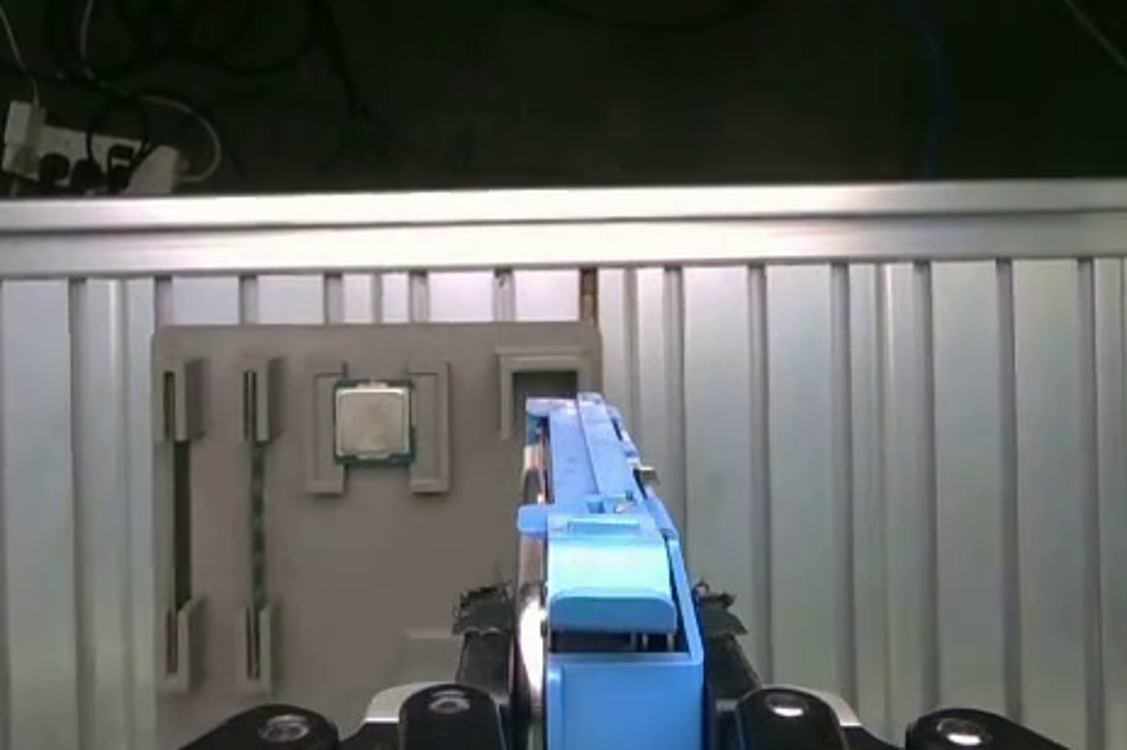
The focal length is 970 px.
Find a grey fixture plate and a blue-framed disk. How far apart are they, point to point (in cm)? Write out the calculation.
Grey fixture plate: at (371, 512), depth ~ 43.8 cm
Blue-framed disk: at (582, 478), depth ~ 17.8 cm
Gap across the image ~ 10.9 cm
Depth gap = 43.8 - 17.8 = 26.0 cm
Total distance = sqrt(gap across the image**2 + depth gap**2) = sqrt(10.9**2 + 26.0**2) = 28.2 cm
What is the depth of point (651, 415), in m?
0.450
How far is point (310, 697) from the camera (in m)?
0.439
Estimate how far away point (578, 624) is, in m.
0.130
